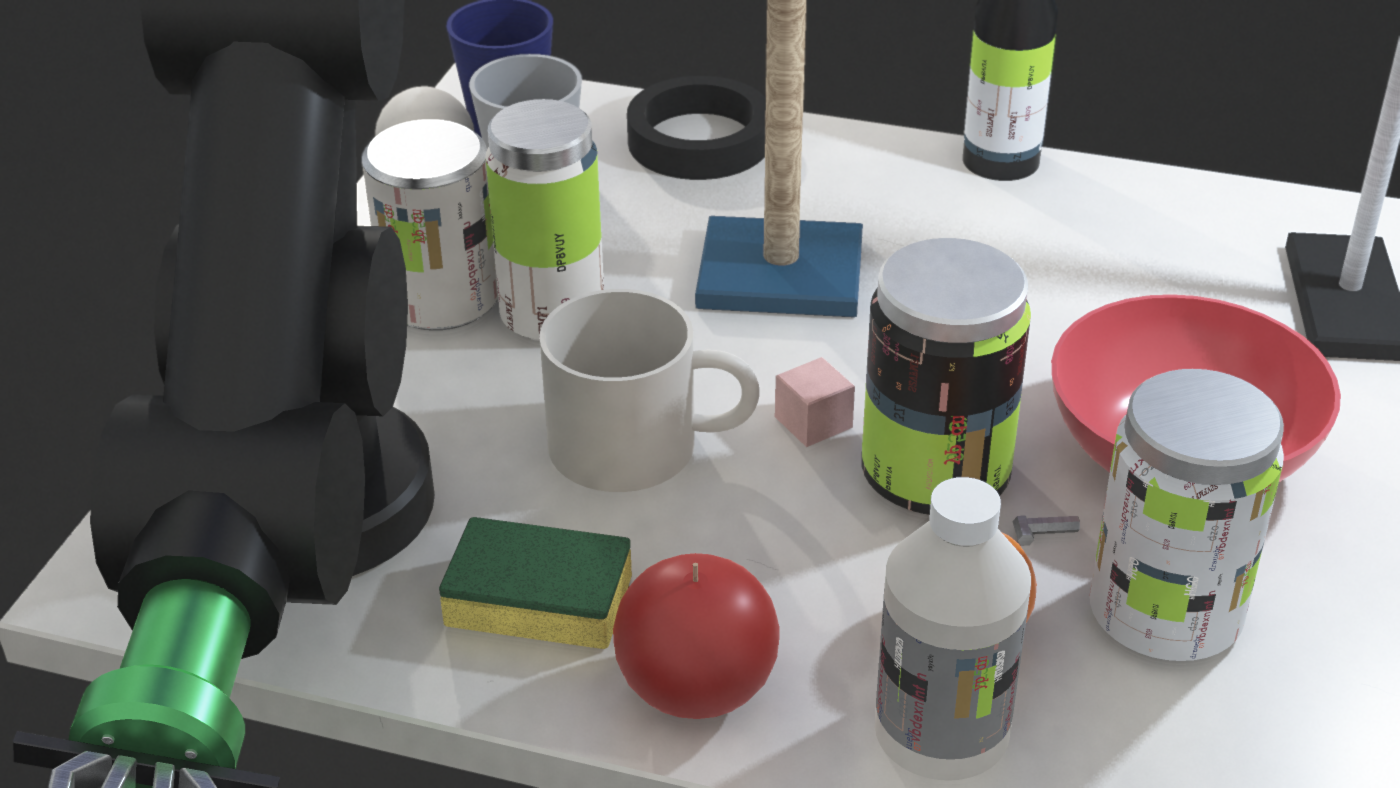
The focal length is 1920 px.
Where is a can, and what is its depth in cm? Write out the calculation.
Location: (436, 218)
Edge pixels: (421, 120), (438, 329)
Apparent size = sqrt((438 - 421)**2 + (329 - 120)**2) = 210 px
True size ~ 12.7 cm
Distance = focal length * true size / apparent size = 1920 * 12.7 / 210 = 116.1 cm
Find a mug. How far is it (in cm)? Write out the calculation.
Location: (632, 411)
Edge pixels: (544, 396), (756, 380)
Apparent size = sqrt((756 - 544)**2 + (396 - 380)**2) = 213 px
True size ~ 11.6 cm
Distance = focal length * true size / apparent size = 1920 * 11.6 / 213 = 104.6 cm
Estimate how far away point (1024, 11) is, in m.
1.230
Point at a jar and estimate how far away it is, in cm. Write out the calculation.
Location: (943, 369)
Edge pixels: (866, 371), (1022, 381)
Apparent size = sqrt((1022 - 866)**2 + (381 - 371)**2) = 156 px
True size ~ 8.1 cm
Distance = focal length * true size / apparent size = 1920 * 8.1 / 156 = 99.7 cm
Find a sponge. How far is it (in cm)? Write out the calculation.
Location: (536, 582)
Edge pixels: (527, 637), (543, 526)
Apparent size = sqrt((543 - 527)**2 + (637 - 526)**2) = 112 px
True size ~ 6.0 cm
Distance = focal length * true size / apparent size = 1920 * 6.0 / 112 = 102.9 cm
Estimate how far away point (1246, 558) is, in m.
0.916
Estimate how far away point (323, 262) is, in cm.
91.3
